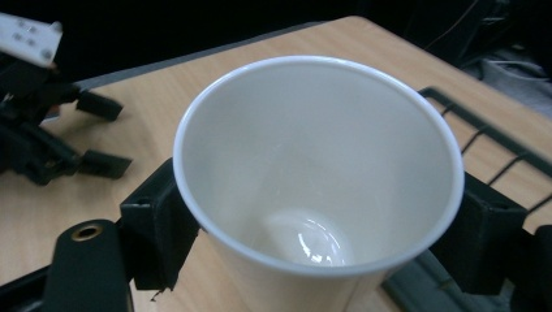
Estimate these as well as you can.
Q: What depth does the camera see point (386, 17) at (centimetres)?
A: roughly 125.6 cm
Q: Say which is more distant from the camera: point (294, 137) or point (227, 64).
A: point (227, 64)
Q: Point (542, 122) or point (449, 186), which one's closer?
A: point (449, 186)
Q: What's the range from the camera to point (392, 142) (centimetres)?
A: roughly 9.2 cm
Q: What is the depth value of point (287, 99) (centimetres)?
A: roughly 9.9 cm
